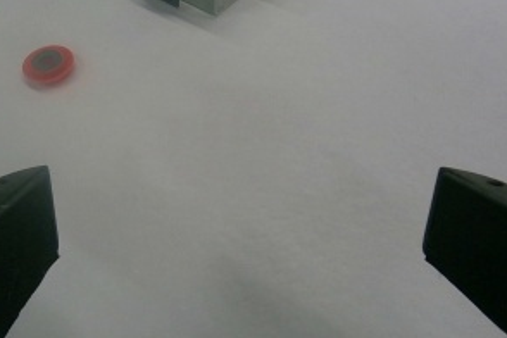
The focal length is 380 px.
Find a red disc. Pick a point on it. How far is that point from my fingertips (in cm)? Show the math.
Where the fingertips would meet: pixel (232, 183), depth: about 11.2 cm
Red disc: pixel (49, 62), depth: about 21.5 cm
Ahead = object depth - fingertip depth = 21.5 - 11.2 = 10.3 cm
Right of the fingertips: about -9.7 cm
Down from the fingertips: about -6.3 cm
Straight-line distance = sqrt(ahead^2 + right^2 + down^2) = sqrt(10.3^2 + (-9.7)^2 + (-6.3)^2) = 15.5 cm
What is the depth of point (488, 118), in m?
0.195
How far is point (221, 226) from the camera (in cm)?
16.8
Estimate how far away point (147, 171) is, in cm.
18.3
